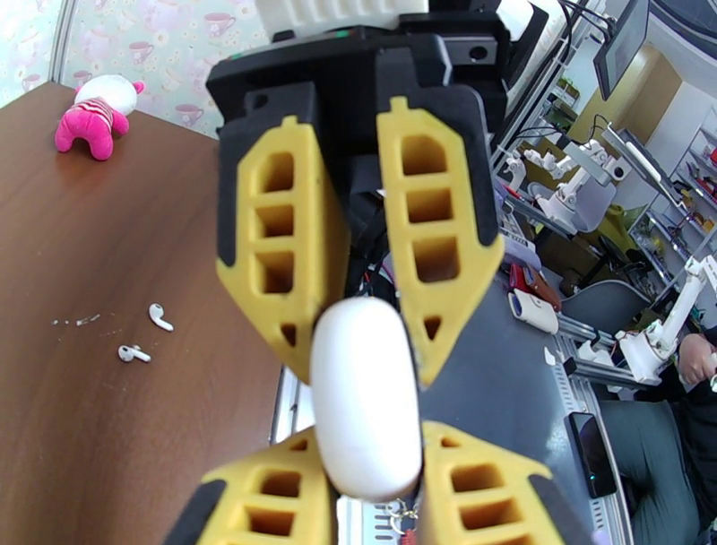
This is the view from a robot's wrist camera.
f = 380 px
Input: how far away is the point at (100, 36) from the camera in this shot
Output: Roughly 53.9 cm.
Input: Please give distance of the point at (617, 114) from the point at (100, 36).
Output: Roughly 483.9 cm.
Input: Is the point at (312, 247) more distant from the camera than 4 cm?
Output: Yes.
